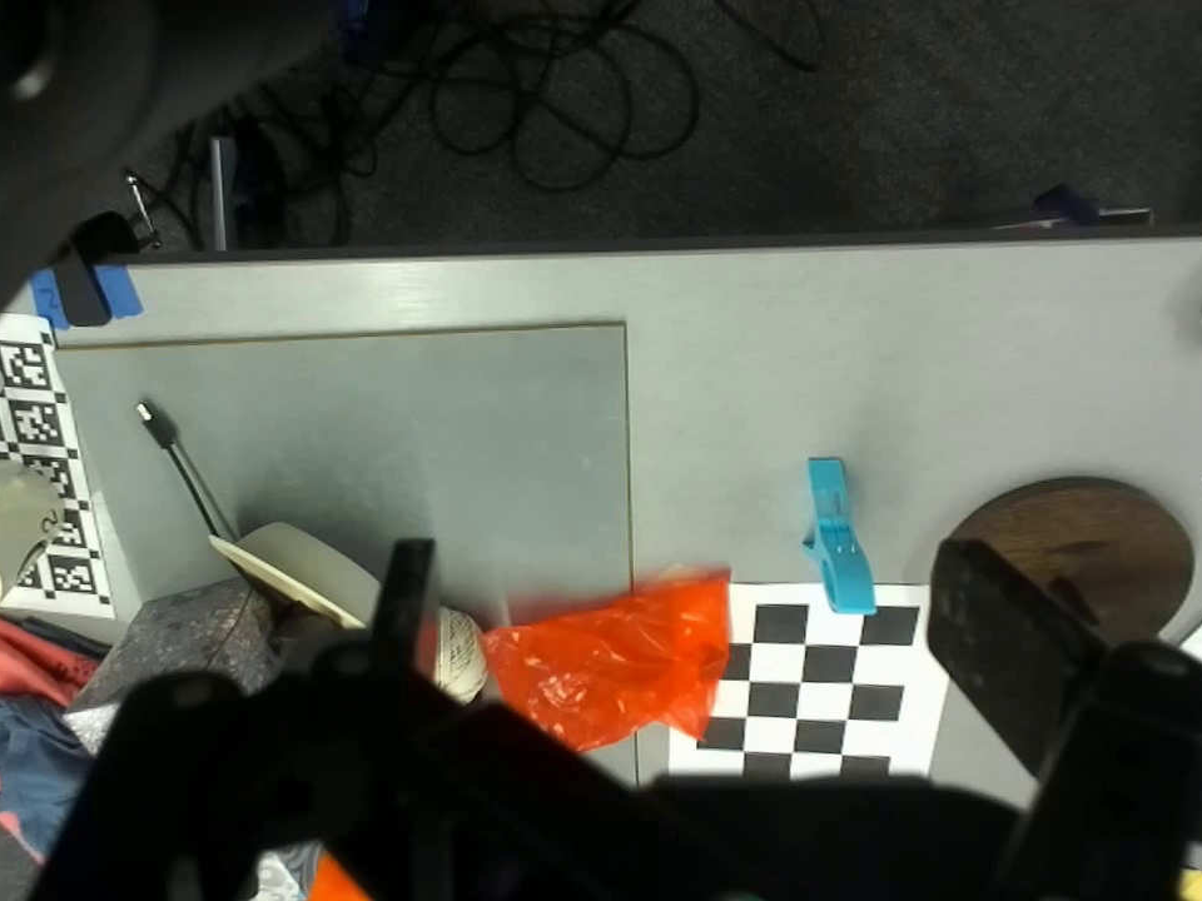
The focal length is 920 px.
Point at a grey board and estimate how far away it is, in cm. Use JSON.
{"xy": [445, 436], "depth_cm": 67.9}
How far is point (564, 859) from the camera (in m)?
0.078
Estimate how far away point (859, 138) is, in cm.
126.5
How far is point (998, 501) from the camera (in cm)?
64.0
